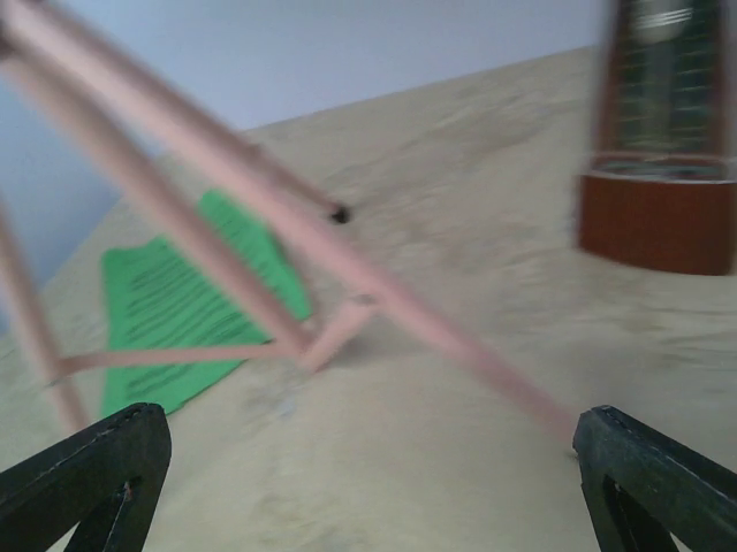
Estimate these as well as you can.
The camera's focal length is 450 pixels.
Q: In a swap of the metronome located at column 656, row 190 and the pink pole located at column 77, row 115, is the metronome located at column 656, row 190's trip across the image toward the left or right?
A: Left
Q: A point one quarter of the way from the metronome located at column 656, row 190 toward the pink pole located at column 77, row 115 lies on which side of the metronome located at column 656, row 190, right or left?
A: Left
Q: Would swinging the camera left bring the pink music stand located at column 65, row 68 closer to the middle of the image?
A: Yes
